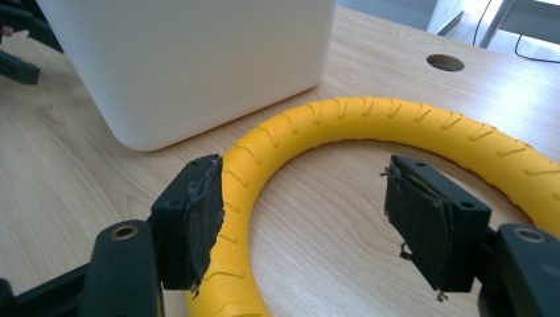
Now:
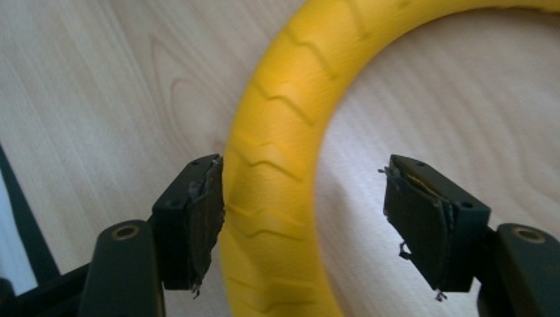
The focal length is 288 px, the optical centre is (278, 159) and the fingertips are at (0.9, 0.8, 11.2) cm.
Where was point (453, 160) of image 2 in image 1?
[338, 224]
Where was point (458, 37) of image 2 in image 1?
[321, 160]
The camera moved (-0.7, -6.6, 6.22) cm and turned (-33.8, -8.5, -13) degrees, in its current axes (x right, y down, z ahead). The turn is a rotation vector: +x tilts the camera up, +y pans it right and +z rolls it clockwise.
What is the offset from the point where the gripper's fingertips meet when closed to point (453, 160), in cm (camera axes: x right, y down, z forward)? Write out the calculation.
Match in image 1: (338, 224)
Lens distortion: small
Without the rotation = (338, 224) rotated by (33.8, 8.5, 13) degrees = (391, 67)
Parallax in y = 67 − 160 = -93 px
Pixels from centre = 67 − 159 = -92 px
Depth = (focal length × move down − pixels from centre × move ahead) ÷ parallax = (288 × (-6.6) − (-92) × 6.22) ÷ (-93) = (-1900.8 − (-572.24)) ÷ (-93) = -1328.56 ÷ (-93) = 14.3 cm
Right of the camera = (x − centre x) × depth ÷ focal length = (453 − 278) × 14.3 ÷ 288 = 8.7 cm
Down from the camera = (y − centre y) × depth ÷ focal length = (160 − 159) × 14.3 ÷ 288 = 0.0 cm
From the fingertips = (right, down, depth) − fingertips = (8.7, 0.0, 14.3) − (0.9, 0.8, 11.2) = (7.8, -0.8, 3.1) cm
Between the fingers? no
